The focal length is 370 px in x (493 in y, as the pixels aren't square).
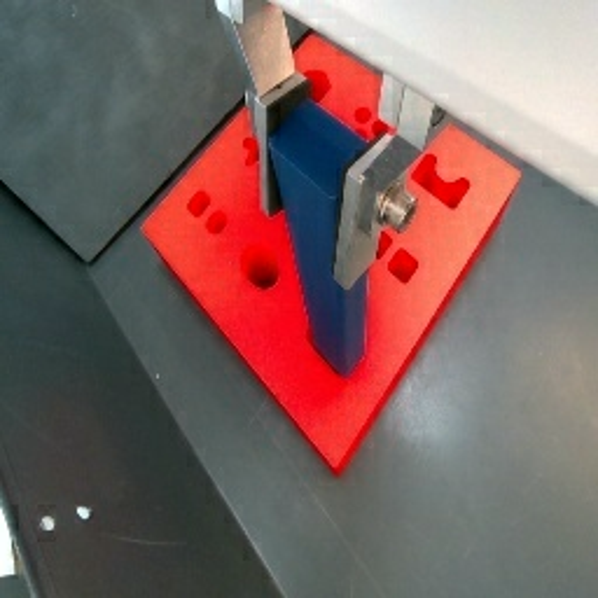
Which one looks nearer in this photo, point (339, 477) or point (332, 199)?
point (332, 199)

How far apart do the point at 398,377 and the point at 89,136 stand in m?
0.34

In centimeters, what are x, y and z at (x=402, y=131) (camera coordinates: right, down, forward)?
(3.6, -4.1, 11.9)

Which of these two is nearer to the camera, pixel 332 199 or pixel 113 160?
pixel 332 199

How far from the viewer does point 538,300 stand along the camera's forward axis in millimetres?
305

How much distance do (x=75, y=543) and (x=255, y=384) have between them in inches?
6.41

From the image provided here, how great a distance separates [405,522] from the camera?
0.876 feet

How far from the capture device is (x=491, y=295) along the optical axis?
0.31 meters

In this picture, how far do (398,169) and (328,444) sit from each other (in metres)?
0.17

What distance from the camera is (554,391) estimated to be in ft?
0.92

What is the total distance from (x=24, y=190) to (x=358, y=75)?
0.33 metres

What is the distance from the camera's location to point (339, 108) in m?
0.34

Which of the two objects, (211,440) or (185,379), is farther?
(185,379)

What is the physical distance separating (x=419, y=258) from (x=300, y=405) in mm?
123

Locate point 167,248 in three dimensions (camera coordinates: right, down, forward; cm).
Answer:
(-10.8, -3.4, 31.5)

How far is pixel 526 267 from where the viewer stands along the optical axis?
0.32m

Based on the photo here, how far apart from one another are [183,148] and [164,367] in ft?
0.60

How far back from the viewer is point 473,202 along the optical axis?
11.30 inches

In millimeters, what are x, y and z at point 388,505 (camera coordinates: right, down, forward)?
(72, 114, 272)

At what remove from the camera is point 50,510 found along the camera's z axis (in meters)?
0.18

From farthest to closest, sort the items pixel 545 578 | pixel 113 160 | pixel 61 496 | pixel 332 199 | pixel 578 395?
pixel 113 160 > pixel 578 395 > pixel 545 578 > pixel 61 496 > pixel 332 199

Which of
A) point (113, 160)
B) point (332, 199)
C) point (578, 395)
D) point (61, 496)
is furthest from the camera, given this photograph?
point (113, 160)

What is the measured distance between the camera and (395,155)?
11.9 centimetres
